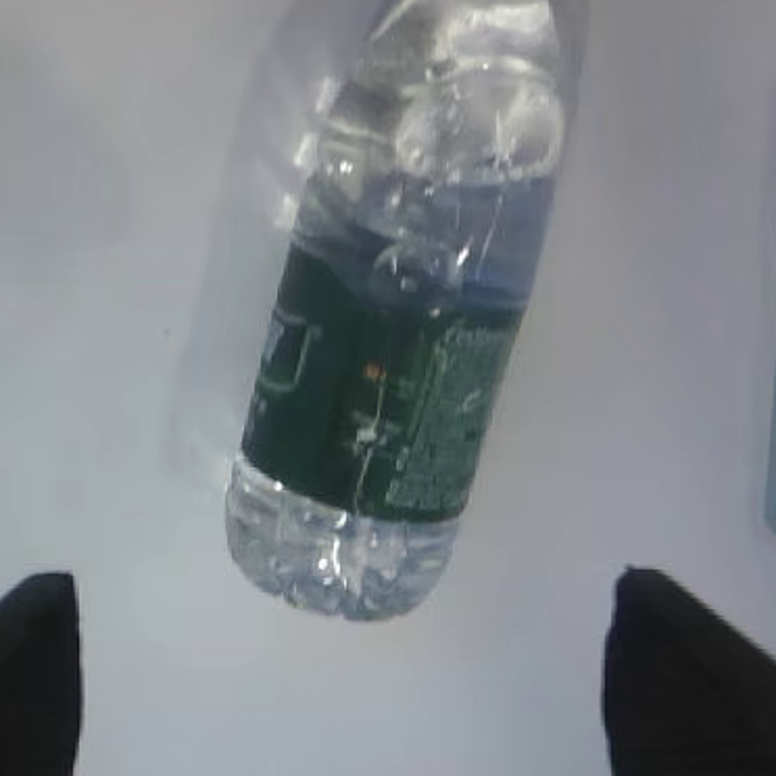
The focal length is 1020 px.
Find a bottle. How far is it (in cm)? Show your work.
Position in the image: (403, 288)
Opposite edges: (295, 222), (532, 281)
Size in pixels = √((532 − 295)² + (281 − 222)²) = 244 px
Physical size ≈ 5.8 cm
Depth = focal length × physical size / size in pixels = 1020 × 5.8 / 244 = 24.2 cm
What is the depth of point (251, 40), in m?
0.271
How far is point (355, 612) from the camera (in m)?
0.254
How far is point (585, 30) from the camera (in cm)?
26.4
